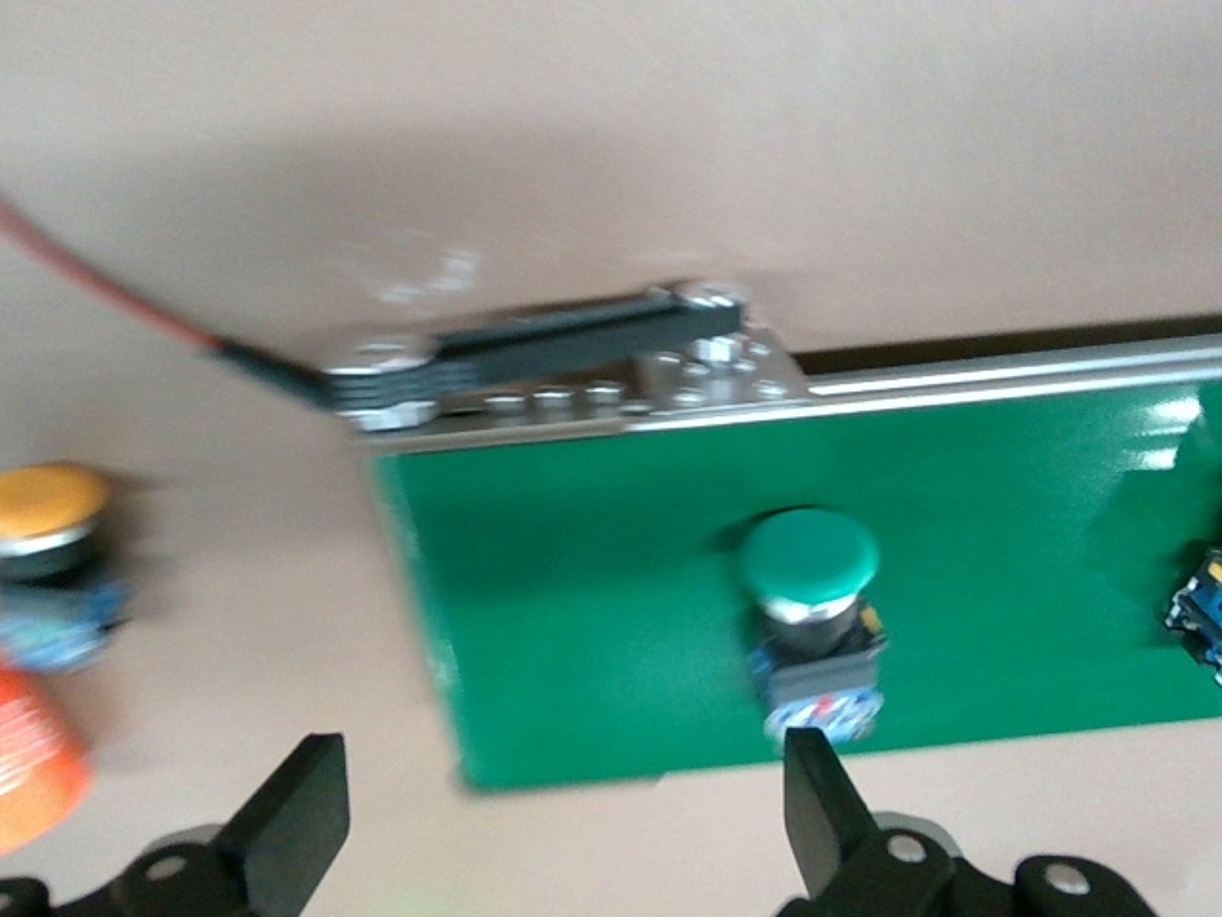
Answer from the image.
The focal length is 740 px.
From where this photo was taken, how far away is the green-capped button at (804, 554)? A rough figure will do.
Maybe 23 centimetres.

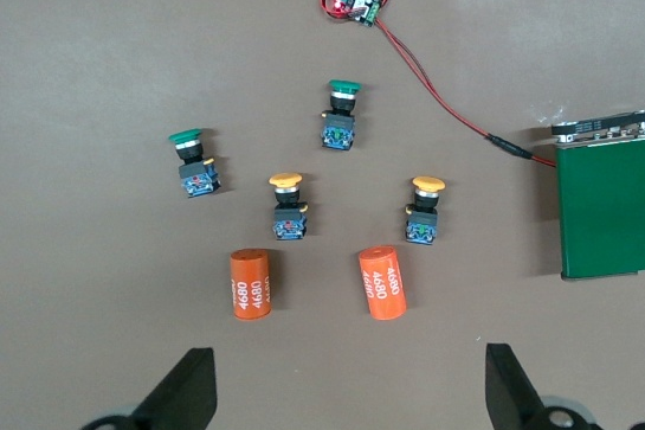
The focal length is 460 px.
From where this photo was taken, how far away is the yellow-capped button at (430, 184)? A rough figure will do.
Maybe 54 centimetres.

